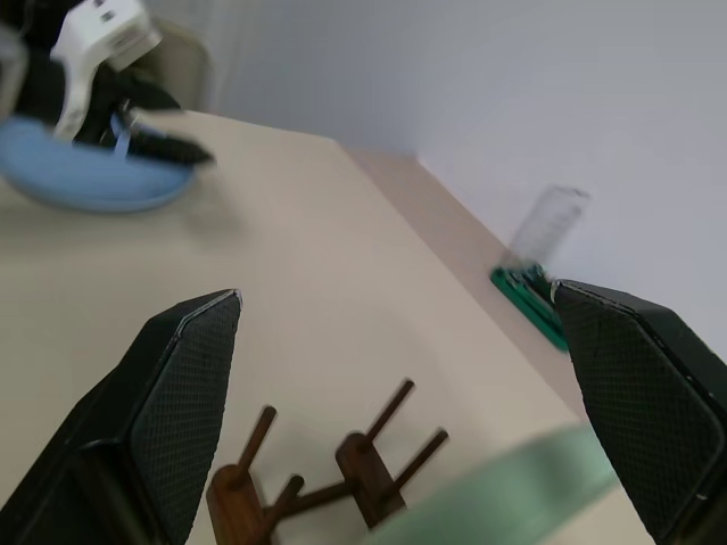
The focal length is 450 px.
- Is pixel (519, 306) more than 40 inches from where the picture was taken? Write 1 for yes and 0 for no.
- 0
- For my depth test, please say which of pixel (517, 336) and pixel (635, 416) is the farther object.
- Pixel (517, 336).
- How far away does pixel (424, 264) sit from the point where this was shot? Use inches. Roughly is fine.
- Roughly 24 inches.
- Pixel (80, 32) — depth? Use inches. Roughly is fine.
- Roughly 11 inches.
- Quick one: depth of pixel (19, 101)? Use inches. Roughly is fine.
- Roughly 11 inches.
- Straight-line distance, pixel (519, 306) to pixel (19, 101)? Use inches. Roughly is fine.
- Roughly 23 inches.
